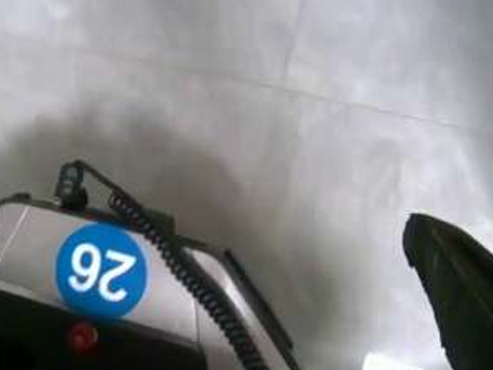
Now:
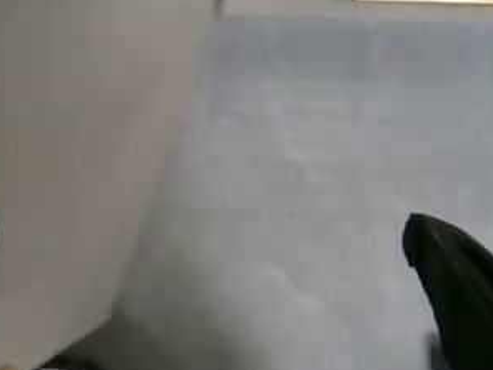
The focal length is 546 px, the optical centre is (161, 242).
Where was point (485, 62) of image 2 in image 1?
out of view
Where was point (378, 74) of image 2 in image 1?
out of view
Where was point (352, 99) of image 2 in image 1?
out of view
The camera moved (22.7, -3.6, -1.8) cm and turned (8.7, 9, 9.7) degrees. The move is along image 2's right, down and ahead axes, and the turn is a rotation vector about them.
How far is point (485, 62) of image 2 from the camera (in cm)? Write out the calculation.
Same point in image 1: out of view, so can't triangulate
Depth: about 75.2 cm
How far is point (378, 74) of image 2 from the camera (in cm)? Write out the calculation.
Same point in image 1: out of view, so can't triangulate
Depth: about 75.9 cm
